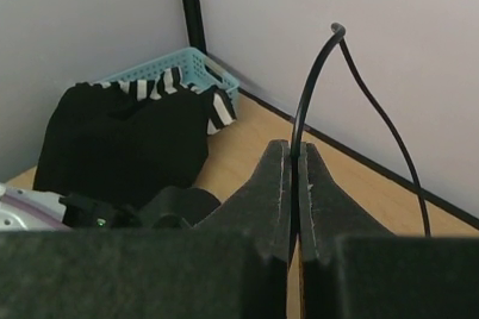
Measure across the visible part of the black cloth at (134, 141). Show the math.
True span ≈ 28.3 cm
Edges: (48, 126), (206, 154)
Span in the image = √((206 − 48)² + (154 − 126)²) = 160 px
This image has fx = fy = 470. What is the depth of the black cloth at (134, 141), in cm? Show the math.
Distance from the camera = focal length × true span ÷ span in the image = 470 × 28.3 ÷ 160 = 83.1 cm
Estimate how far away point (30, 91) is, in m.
0.91
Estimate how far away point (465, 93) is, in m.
0.72
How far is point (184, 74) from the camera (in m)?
1.12
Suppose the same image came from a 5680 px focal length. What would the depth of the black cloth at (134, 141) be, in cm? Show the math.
Distance from the camera = focal length × true span ÷ span in the image = 5680 × 28.3 ÷ 160 = 1004.6 cm
